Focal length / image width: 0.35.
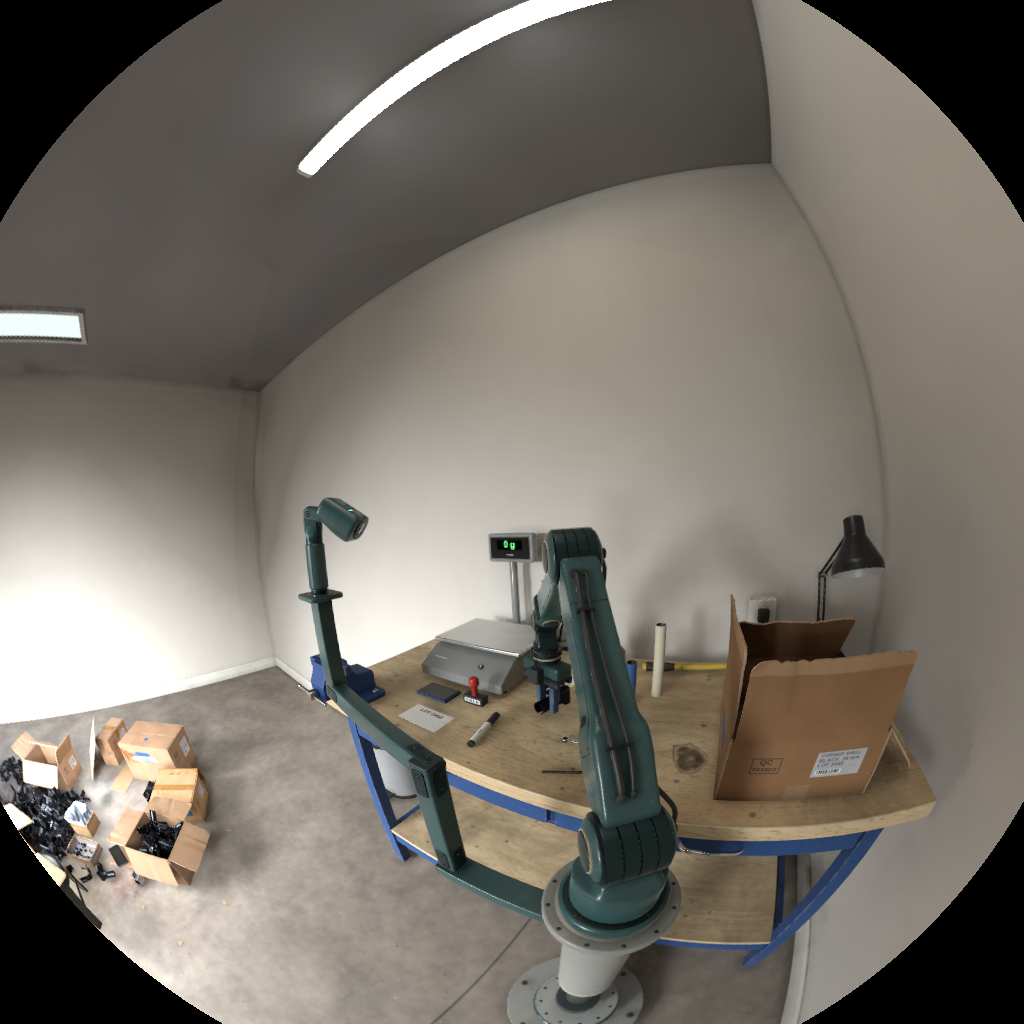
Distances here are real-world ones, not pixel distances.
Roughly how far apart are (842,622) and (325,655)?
38.38 inches

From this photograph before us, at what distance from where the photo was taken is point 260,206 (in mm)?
789

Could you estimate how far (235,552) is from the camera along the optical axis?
2.538 meters

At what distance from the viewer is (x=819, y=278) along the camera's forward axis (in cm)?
65.2

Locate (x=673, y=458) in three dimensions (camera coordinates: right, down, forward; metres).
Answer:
(0.486, -0.161, 0.984)

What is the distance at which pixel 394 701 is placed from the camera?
2.736 ft

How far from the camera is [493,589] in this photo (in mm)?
1342

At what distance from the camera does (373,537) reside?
1.720 meters

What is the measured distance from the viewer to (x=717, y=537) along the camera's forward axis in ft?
3.028

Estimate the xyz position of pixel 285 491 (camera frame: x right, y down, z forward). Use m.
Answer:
(-1.726, -0.156, 2.321)

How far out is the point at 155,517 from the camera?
1.869 metres

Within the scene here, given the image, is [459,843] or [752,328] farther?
[752,328]

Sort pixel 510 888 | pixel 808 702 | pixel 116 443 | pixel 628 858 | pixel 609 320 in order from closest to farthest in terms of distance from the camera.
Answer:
pixel 628 858
pixel 510 888
pixel 808 702
pixel 609 320
pixel 116 443

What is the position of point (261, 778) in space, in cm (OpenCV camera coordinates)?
(-138.7, 147.6, 121.2)

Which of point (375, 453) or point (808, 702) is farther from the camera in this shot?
point (375, 453)

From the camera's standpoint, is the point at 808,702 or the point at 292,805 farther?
the point at 292,805

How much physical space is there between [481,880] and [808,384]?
4.427 ft

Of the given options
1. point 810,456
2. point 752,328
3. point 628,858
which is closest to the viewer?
point 628,858

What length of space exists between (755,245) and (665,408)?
2.353ft

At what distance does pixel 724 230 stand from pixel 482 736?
1.683 m

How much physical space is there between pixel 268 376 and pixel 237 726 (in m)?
2.833

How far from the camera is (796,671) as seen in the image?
0.329m

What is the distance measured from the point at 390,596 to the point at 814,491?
180.4 centimetres
